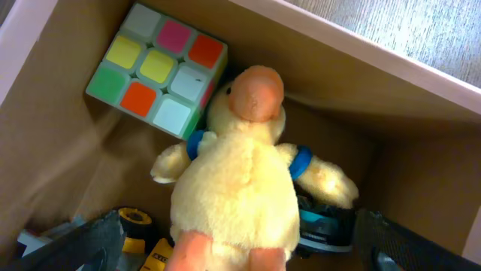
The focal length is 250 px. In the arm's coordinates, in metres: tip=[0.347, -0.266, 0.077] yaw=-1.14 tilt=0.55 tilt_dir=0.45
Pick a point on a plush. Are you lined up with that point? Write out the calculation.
Plush: pixel (234, 211)
Where the gripper would land: (239, 220)
Offset right in the picture: about -0.002 m
Offset up in the picture: about 0.004 m
Picture right, in the arm's axes = (cos(yaw), sin(yaw)) = (cos(-1.14), sin(-1.14)) = (0.418, -0.909)
Picture up, in the arm's axes = (-sin(yaw), cos(yaw)) = (0.909, 0.418)
Move = offset right * picture right + offset up * picture up = -0.002 * (0.418, -0.909) + 0.004 * (0.909, 0.418) = (0.003, 0.003) m
Goal = tip + move = (0.347, -0.266) + (0.003, 0.003) = (0.350, -0.263) m
Distance to move = sqrt(0.003^2 + 0.003^2) = 0.004 m
Lined up (within 0.02 m)? 0.004 < 0.02, so yes
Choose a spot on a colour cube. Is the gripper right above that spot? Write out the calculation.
Colour cube: pixel (161, 68)
Where the gripper would land: (239, 220)
Offset right in the picture: about -0.043 m
Offset up in the picture: about 0.072 m
Picture right, in the arm's axes = (cos(yaw), sin(yaw)) = (cos(-1.14), sin(-1.14)) = (0.418, -0.909)
Picture up, in the arm's axes = (-sin(yaw), cos(yaw)) = (0.909, 0.418)
Move = offset right * picture right + offset up * picture up = -0.043 * (0.418, -0.909) + 0.072 * (0.909, 0.418) = (0.047, 0.069) m
Goal = tip + move = (0.347, -0.266) + (0.047, 0.069) = (0.394, -0.197) m
Distance to move = sqrt(0.047^2 + 0.069^2) = 0.083 m
Lined up (within 0.02 m)? 0.083 >= 0.02, so no
